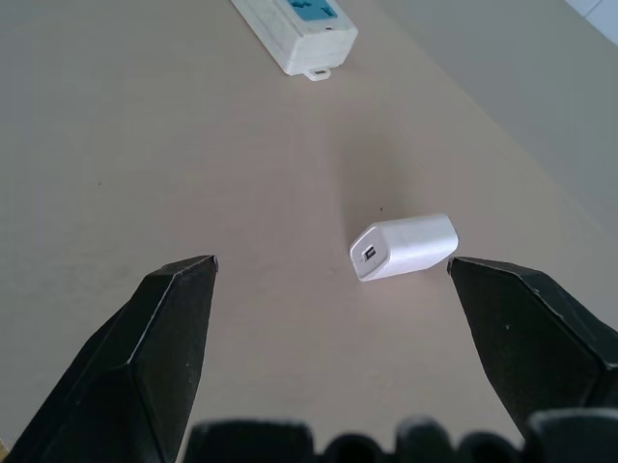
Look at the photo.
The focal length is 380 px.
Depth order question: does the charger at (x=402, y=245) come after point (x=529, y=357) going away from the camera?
Yep
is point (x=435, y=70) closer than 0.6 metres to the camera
Yep
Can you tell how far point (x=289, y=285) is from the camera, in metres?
Approx. 0.214 metres
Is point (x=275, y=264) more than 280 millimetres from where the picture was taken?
Nope
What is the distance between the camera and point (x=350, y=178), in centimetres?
Approx. 26.8 centimetres
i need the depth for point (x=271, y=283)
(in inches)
Approx. 8.3 inches
